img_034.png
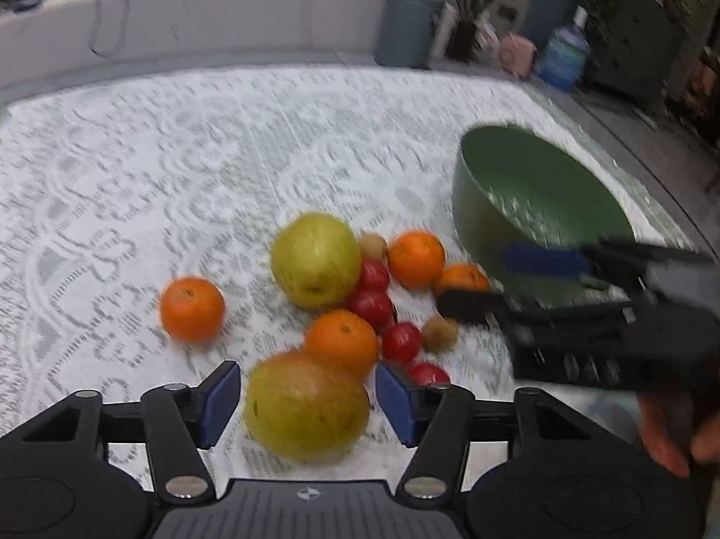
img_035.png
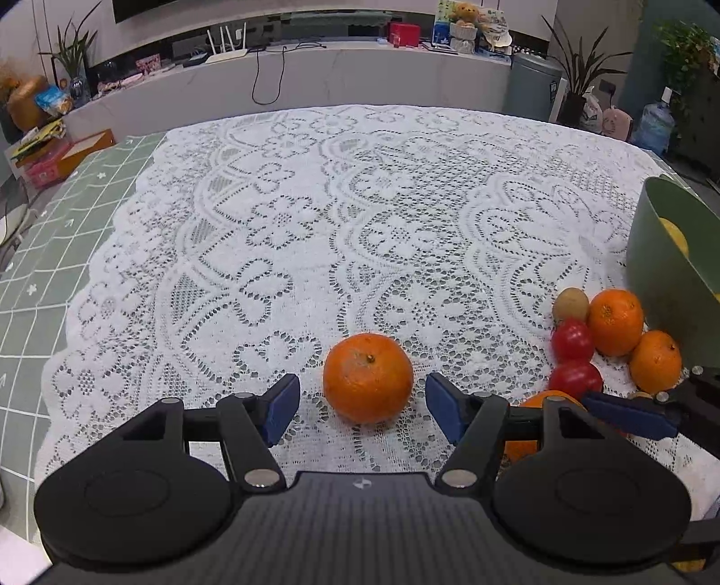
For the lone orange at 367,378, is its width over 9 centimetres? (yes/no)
no
